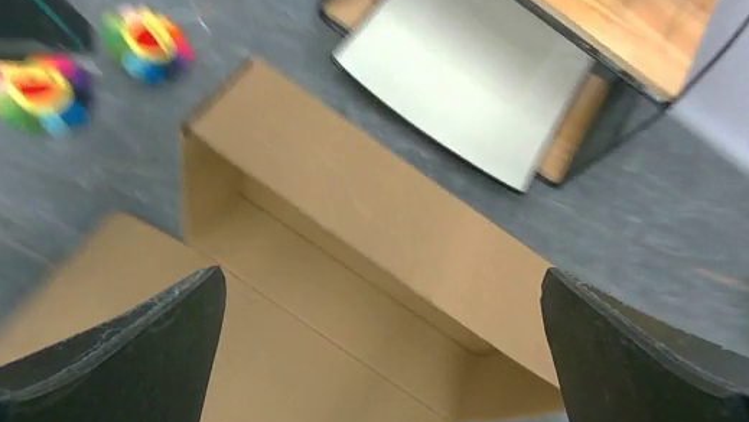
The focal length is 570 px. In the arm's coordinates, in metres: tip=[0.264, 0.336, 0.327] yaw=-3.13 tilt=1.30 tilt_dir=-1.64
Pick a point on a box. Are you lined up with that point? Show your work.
Box: pixel (383, 321)
Where the gripper would land if lowered vertically: (272, 394)
Offset right in the image ≈ 0.087 m
Offset up in the image ≈ 0.060 m
Image right, in the arm's axes = (cos(yaw), sin(yaw)) = (cos(-3.13), sin(-3.13)) = (-1.000, -0.012)
Image up, in the arm's axes = (-sin(yaw), cos(yaw)) = (0.012, -1.000)
Move = offset right × image right + offset up × image up = 0.087 × (-1.000, -0.012) + 0.060 × (0.012, -1.000) = (-0.086, -0.061) m
Goal = tip + move = (0.264, 0.336) + (-0.086, -0.061) = (0.178, 0.275) m
Distance to move = √((-0.086)² + (-0.061)²) = 0.105 m
Lined up (within 0.02 m)? 0.105 ≥ 0.02, so no
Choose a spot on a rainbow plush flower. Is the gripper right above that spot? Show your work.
Rainbow plush flower: pixel (146, 41)
Where the gripper would land if lowered vertically: (272, 394)
Offset right in the image ≈ -0.128 m
Offset up in the image ≈ 0.278 m
Image right, in the arm's axes = (cos(yaw), sin(yaw)) = (cos(-3.13), sin(-3.13)) = (-1.000, -0.012)
Image up, in the arm's axes = (-sin(yaw), cos(yaw)) = (0.012, -1.000)
Move = offset right × image right + offset up × image up = -0.128 × (-1.000, -0.012) + 0.278 × (0.012, -1.000) = (0.131, -0.276) m
Goal = tip + move = (0.264, 0.336) + (0.131, -0.276) = (0.395, 0.060) m
Distance to move = √(0.131² + (-0.276)²) = 0.306 m
Lined up (within 0.02 m)? 0.306 ≥ 0.02, so no
